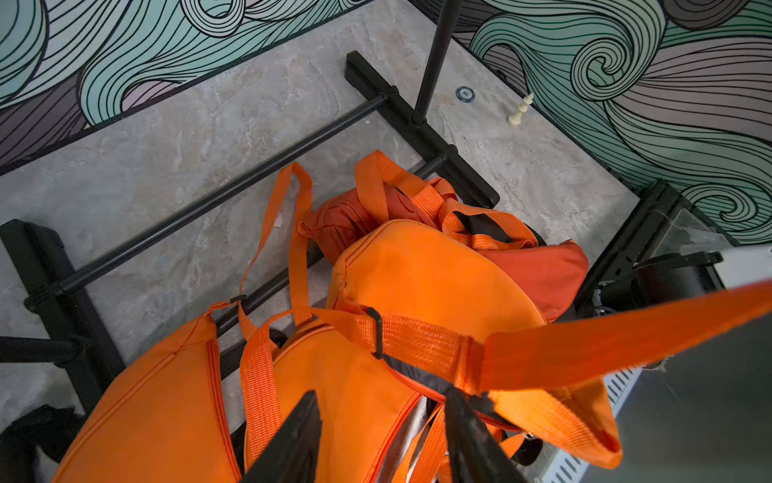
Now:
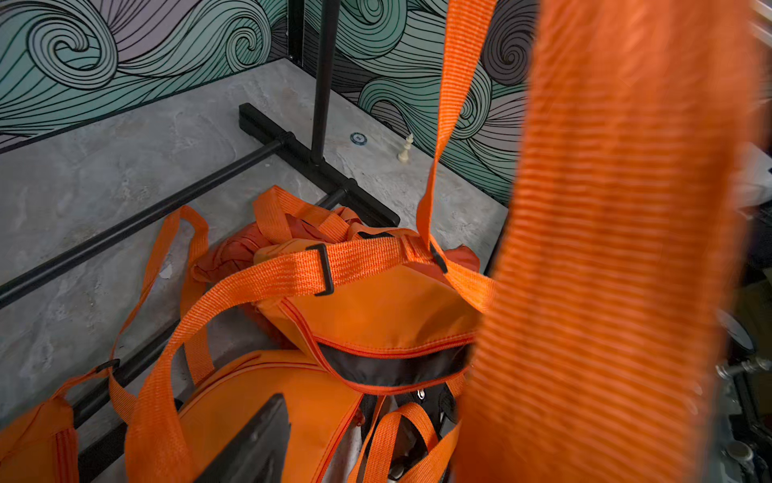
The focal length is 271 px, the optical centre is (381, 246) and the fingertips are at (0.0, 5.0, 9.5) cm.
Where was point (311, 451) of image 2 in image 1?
[386, 413]
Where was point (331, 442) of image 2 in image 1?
[402, 411]
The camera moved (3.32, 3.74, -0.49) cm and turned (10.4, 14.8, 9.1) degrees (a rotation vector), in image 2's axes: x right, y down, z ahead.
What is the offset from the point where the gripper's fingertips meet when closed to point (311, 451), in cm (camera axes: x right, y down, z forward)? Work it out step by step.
Match in image 1: (386, 413)
Lens distortion: small
Corrected for the turn = (386, 413) rotated by (-10.4, -14.8, -9.1) degrees = (346, 497)
Parallax in y = 497 - 451 = 46 px
Pixels from centre = 497 - 246 = 251 px
Depth = (focal length · move down - pixels from centre · move ahead) / parallax = (271 · 3.74 - 251 · (-0.49)) / 46 = (1013.54 - (-122.99)) / 46 = 1136.53 / 46 = 24.7 cm
Right of the camera ≈ -6.4 cm
Down from the camera ≈ 17.6 cm
From the fingertips = (right, down, depth) - fingertips = (-6.4, 17.6, 24.7) - (0.0, 5.0, 9.5) = (-6.4, 12.6, 15.2) cm
Between the fingers? no
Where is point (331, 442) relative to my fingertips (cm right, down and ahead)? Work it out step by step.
Match in image 1: (402, 411)
Lens distortion: small
Corrected for the turn = (402, 411) rotated by (-10.4, -14.8, -9.1) degrees = (364, 487)
Parallax in y = 487 - 442 = 45 px
Pixels from centre = 487 - 246 = 241 px
Depth = (focal length · move down - pixels from centre · move ahead) / parallax = (271 · 3.74 - 241 · (-0.49)) / 45 = (1013.54 - (-118.09)) / 45 = 1131.63 / 45 = 25.1 cm
Right of the camera ≈ -4.6 cm
Down from the camera ≈ 17.0 cm
From the fingertips = (right, down, depth) - fingertips = (-4.6, 17.0, 25.1) - (0.0, 5.0, 9.5) = (-4.6, 12.0, 15.6) cm
Between the fingers? no
